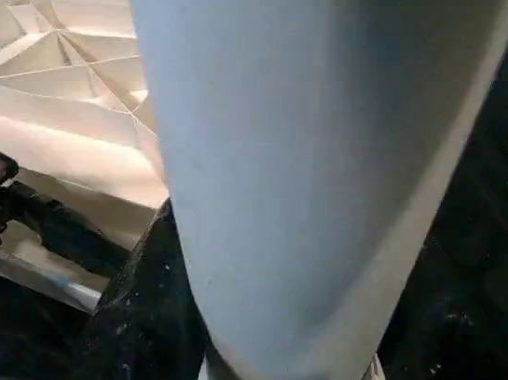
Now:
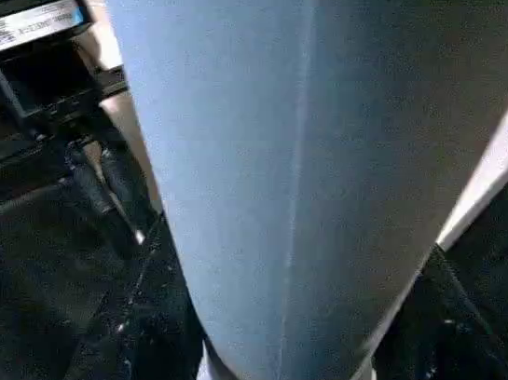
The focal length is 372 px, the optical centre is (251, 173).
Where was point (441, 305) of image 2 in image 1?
on the gripper
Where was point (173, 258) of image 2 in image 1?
on the gripper
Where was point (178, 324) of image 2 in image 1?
on the gripper
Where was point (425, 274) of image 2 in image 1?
on the gripper
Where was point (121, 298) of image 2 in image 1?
on the gripper
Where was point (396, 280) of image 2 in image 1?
on the gripper
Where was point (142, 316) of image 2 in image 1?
on the gripper
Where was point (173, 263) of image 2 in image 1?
on the gripper
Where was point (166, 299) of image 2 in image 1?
on the gripper
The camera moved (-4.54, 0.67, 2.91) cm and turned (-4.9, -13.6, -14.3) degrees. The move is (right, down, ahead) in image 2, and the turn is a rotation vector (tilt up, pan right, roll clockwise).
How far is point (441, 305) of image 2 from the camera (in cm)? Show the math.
In image 1: it moves with the camera, so can't triangulate
Estimated depth ~ 7.0 cm
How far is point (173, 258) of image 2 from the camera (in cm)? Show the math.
In image 1: it moves with the camera, so can't triangulate
Estimated depth ~ 7.7 cm
